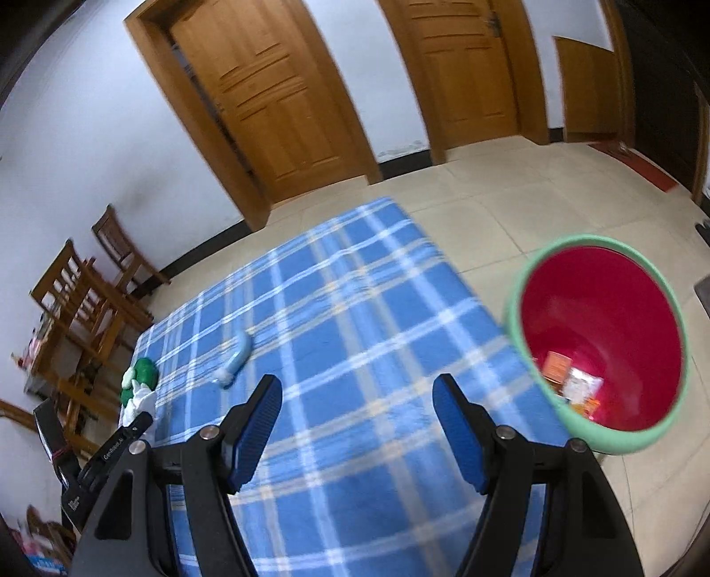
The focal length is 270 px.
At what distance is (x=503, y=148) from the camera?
4.833ft

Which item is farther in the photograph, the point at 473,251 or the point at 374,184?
the point at 374,184

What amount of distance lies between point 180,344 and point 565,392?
60.1 centimetres

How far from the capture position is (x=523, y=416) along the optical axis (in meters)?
0.153

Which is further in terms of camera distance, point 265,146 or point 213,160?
point 265,146

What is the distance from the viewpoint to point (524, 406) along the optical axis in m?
0.156

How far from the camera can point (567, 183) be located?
1.052m

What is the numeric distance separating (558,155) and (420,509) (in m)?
2.073

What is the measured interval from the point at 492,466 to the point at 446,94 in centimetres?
204.6

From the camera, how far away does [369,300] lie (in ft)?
0.895

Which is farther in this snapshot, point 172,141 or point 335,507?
point 172,141

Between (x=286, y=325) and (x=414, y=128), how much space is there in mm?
1610

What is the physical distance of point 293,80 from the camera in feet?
4.067

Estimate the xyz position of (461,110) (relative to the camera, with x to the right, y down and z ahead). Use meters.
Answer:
(0.737, -1.387, 1.434)

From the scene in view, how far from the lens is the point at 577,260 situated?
25.0 cm

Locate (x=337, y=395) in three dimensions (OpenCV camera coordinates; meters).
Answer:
(-0.016, 0.073, 0.220)

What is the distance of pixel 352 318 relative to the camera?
0.266 metres
